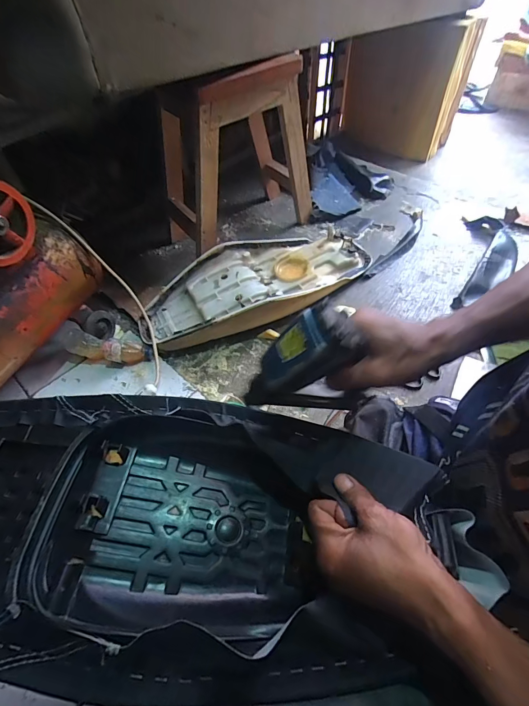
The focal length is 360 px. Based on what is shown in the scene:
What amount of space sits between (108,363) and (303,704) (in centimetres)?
80.2

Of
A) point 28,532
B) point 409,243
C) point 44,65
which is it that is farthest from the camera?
point 409,243

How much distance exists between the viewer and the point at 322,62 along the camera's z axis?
1.523m

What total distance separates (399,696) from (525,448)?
0.208 meters

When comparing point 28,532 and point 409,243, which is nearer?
point 28,532

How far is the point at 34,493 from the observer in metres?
0.392

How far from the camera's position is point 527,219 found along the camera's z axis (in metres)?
1.107

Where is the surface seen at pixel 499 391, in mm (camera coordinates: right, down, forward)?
(238, 39, 362)

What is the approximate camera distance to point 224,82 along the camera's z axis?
2.594ft

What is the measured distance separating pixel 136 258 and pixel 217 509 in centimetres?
96.9

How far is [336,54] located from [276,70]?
2.872 ft

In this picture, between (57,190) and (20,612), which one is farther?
(57,190)

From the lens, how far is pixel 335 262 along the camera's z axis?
101.3cm

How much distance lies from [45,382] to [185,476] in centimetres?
65.7

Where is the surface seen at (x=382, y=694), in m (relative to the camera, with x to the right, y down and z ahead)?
(0.088, 0.254, 0.266)

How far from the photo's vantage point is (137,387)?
864 millimetres

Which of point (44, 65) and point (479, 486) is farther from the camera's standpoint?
point (44, 65)

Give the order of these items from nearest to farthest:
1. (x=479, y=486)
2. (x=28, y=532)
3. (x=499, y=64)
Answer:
(x=479, y=486) → (x=28, y=532) → (x=499, y=64)

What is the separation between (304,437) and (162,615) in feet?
0.679

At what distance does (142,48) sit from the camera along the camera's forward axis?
0.650m

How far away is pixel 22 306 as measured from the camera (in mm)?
729

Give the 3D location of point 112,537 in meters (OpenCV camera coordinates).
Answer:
(-0.147, 0.178, 0.345)

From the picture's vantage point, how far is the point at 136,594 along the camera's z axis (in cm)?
31.6
